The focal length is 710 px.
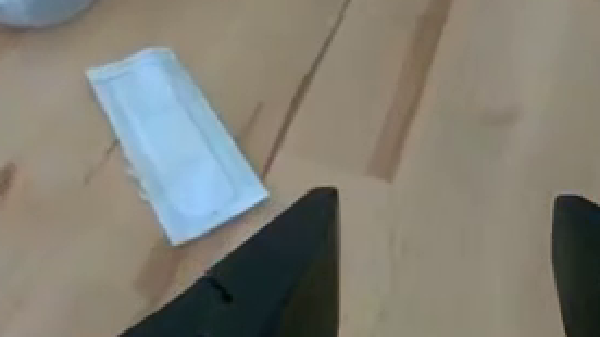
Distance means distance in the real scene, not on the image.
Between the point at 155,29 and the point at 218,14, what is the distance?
27mm

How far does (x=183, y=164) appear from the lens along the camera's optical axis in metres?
0.256

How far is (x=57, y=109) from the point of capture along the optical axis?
27.5 centimetres

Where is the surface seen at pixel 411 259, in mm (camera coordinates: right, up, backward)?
(37, -29, -230)

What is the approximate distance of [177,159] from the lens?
0.258 metres

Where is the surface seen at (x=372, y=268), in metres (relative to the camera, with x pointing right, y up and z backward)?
(0.024, -0.032, -0.229)

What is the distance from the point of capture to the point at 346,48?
29.2cm

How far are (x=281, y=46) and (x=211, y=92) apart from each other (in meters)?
0.037

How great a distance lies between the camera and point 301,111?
0.889 feet

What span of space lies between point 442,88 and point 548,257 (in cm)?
8.2

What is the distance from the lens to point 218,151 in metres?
0.259

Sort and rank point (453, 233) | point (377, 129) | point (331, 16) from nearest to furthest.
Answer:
point (453, 233)
point (377, 129)
point (331, 16)

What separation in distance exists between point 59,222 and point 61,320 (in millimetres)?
35

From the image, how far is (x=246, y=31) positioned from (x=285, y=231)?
21.8 cm

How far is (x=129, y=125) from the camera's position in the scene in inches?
10.55

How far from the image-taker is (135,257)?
23.5 centimetres

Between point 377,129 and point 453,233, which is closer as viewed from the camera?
point 453,233

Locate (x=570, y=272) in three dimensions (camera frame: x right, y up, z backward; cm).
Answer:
(3.7, -1.4, -9.5)

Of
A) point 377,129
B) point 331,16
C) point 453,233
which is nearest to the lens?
point 453,233

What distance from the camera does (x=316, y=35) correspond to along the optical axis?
0.974 feet

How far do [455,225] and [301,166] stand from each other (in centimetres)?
5.8

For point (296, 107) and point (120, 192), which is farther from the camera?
point (296, 107)
